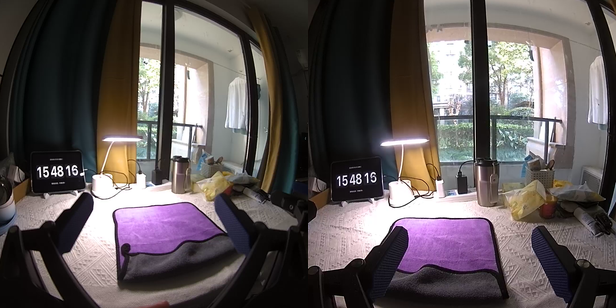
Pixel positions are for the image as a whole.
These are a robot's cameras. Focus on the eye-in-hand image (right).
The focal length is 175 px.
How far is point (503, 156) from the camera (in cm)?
251.4
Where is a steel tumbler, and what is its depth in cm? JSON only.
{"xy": [486, 181], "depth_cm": 59.4}
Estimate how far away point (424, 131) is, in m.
0.65
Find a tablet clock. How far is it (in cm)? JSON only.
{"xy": [357, 179], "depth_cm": 64.3}
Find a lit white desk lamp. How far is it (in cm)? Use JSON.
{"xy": [399, 195], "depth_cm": 65.5}
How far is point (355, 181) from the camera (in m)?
0.64
